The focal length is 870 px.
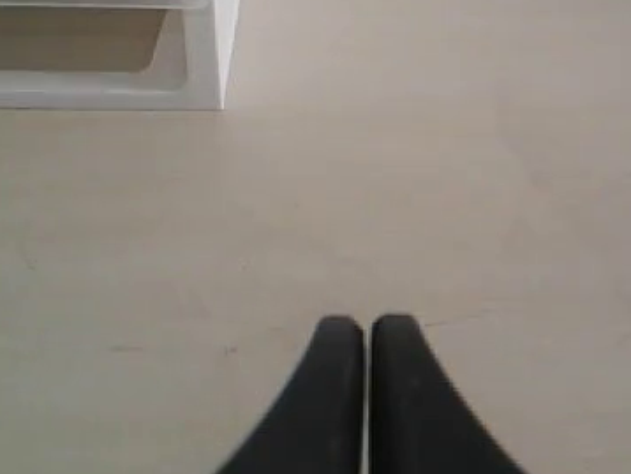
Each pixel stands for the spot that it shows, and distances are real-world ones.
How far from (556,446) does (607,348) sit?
0.176ft

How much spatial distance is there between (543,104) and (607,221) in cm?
10.2

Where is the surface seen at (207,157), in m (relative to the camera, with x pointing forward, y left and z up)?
(0.437, 0.054, 0.040)

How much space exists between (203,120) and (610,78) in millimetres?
238

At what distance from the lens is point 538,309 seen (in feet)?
1.166

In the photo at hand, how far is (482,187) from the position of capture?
41.8 cm

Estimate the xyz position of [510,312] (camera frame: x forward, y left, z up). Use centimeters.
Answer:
(35.4, -7.9, -3.1)

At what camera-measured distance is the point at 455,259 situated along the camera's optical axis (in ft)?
1.240

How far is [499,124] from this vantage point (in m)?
0.459

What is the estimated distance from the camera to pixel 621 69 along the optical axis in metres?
0.505

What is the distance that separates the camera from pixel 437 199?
0.410 metres

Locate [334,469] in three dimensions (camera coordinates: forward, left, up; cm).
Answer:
(8.1, -0.2, -2.1)

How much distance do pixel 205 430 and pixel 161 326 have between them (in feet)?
0.175

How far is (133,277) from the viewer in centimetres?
37.2

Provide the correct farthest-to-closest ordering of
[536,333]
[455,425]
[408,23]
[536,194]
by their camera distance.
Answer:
1. [408,23]
2. [536,194]
3. [536,333]
4. [455,425]

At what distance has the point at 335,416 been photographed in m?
0.090

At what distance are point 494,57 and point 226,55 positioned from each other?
16.1cm

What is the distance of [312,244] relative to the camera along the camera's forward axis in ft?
1.270

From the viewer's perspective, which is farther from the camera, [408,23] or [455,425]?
[408,23]

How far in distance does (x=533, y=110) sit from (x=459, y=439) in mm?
408

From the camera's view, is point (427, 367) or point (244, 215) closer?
point (427, 367)

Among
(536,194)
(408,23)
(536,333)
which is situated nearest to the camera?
(536,333)
